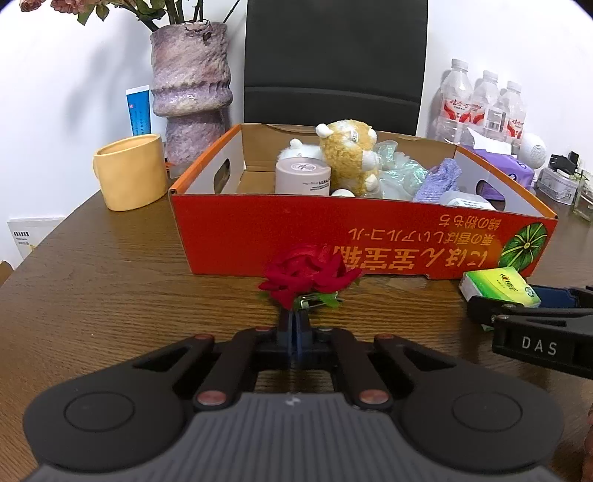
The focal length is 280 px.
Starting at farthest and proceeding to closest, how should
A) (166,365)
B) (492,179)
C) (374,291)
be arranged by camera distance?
(492,179)
(374,291)
(166,365)

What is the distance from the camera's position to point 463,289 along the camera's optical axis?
191 millimetres

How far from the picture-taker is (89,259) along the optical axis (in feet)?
0.719

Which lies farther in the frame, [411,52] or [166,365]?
[411,52]

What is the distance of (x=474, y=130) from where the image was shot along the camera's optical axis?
0.402 m

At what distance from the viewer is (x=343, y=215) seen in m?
0.170

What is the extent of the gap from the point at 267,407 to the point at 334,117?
1.230 feet

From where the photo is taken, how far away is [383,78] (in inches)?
12.45

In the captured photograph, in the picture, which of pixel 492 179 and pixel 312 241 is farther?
pixel 492 179

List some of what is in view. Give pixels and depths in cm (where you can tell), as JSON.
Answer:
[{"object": "white case", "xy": [463, 202]}, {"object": "pale round jar", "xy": [302, 176], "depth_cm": 24.7}, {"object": "lilac knit cloth", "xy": [439, 180], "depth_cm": 28.5}, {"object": "wooden worktop", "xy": [111, 297], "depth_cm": 18.2}, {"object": "red rose", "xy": [308, 273], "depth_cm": 16.1}, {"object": "shimmery green wrap", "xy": [402, 172], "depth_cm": 28.3}]

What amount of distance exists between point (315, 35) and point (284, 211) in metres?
0.291

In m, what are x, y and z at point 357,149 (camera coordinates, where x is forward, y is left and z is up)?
(0.237, -0.058, 0.090)

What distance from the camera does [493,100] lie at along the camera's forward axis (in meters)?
0.372

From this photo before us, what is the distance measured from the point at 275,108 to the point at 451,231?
0.945ft

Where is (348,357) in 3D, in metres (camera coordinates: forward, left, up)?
(0.080, -0.017, -0.033)

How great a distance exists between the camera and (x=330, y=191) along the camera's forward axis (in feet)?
0.970

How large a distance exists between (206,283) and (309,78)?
0.299 meters

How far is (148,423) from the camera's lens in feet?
0.146
